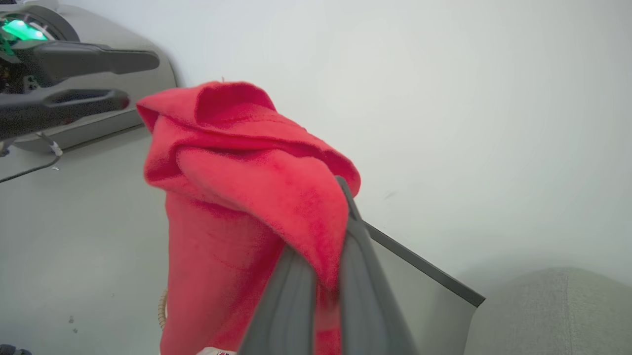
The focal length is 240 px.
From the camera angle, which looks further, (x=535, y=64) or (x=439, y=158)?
(x=439, y=158)

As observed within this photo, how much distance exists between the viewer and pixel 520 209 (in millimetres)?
435

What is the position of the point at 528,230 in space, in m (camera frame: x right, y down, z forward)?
(0.390, 0.102, 0.443)

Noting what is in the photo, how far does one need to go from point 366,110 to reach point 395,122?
2.51 inches

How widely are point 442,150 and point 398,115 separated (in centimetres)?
10.6

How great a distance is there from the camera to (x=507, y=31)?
33.6 cm

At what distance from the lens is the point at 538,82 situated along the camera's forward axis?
34.3cm

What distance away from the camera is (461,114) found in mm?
415

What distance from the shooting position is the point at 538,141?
37.5cm

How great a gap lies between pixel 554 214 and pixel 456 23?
36.0 cm

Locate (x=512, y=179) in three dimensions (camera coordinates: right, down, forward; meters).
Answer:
(0.338, 0.006, 0.419)

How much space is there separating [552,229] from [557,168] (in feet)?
0.390

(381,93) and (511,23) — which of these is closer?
(511,23)

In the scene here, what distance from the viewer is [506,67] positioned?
356 mm

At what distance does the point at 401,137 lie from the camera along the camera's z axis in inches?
19.32

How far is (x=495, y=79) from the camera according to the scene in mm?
368
